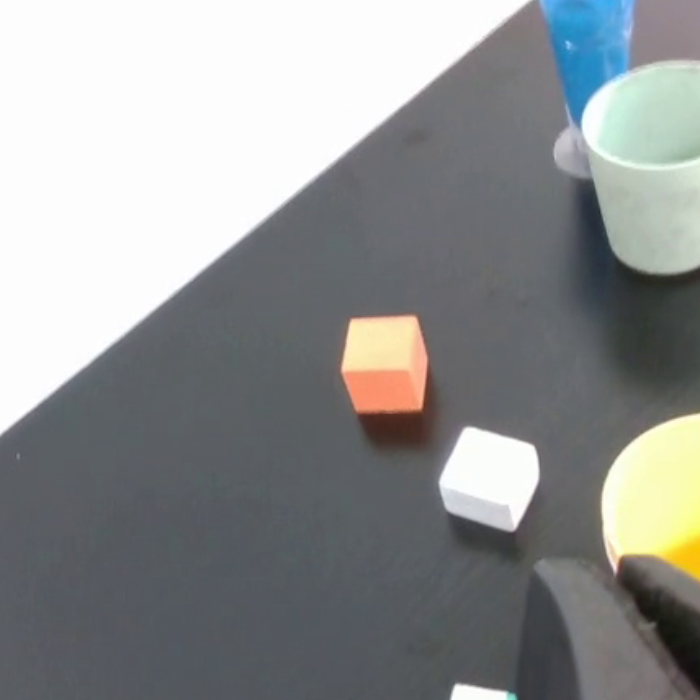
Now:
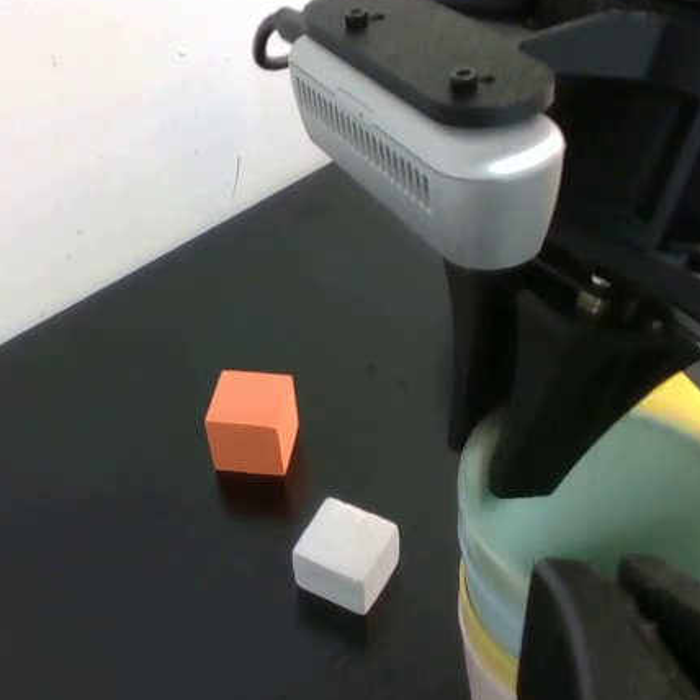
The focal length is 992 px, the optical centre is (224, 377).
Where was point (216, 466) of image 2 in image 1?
[357, 409]
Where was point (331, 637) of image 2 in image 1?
[485, 553]
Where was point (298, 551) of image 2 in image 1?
[444, 482]
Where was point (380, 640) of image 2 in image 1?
[531, 551]
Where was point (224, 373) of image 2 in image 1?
[353, 322]
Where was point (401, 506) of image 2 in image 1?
[536, 424]
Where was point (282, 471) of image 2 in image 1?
[418, 406]
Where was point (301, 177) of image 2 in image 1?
[398, 110]
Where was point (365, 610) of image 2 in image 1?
[514, 528]
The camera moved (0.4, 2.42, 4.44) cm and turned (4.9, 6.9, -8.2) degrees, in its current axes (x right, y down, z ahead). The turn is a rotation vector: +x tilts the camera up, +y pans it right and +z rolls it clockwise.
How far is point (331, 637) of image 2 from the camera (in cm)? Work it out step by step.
In image 1: (485, 553)
Lens distortion: small
Without the rotation = (485, 553) rotated by (-4.9, -6.9, 8.2) degrees = (331, 664)
Parallax in y = 664 - 637 = 27 px
Pixels from centre = 664 - 377 = 287 px
Depth = (focal length * move down - pixels from centre * move ahead) / parallax = (992 * 2.42 - 287 * 4.44) / 27 = (2400.64 - 1274.28) / 27 = 1126.36 / 27 = 41.7 cm
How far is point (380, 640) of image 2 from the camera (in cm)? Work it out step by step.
In image 1: (531, 551)
Lens distortion: small
Without the rotation = (531, 551) rotated by (-4.9, -6.9, 8.2) degrees = (376, 667)
Parallax in y = 667 - 640 = 27 px
Pixels from centre = 667 - 377 = 290 px
Depth = (focal length * move down - pixels from centre * move ahead) / parallax = (992 * 2.42 - 290 * 4.44) / 27 = (2400.64 - 1287.6) / 27 = 1113.04 / 27 = 41.2 cm
